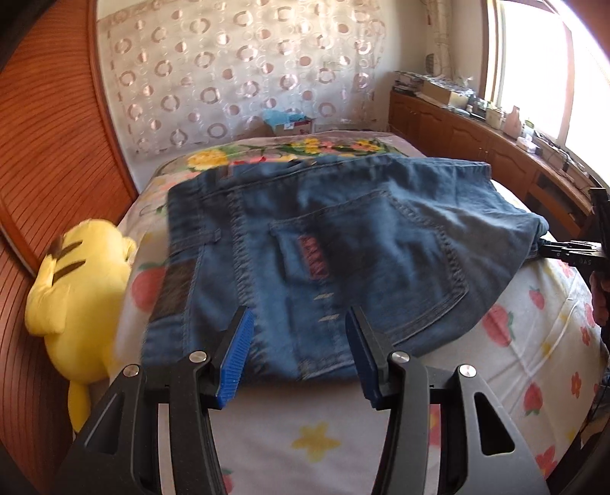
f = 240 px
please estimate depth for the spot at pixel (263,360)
14.0 cm
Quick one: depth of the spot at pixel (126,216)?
71.3 cm
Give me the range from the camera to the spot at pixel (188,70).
119.9 cm
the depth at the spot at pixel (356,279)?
18.8 cm
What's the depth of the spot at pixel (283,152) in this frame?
107.3 cm
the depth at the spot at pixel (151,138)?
146.9 cm
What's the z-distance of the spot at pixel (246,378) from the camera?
14.1 cm
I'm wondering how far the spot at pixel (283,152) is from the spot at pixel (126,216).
77.1 cm
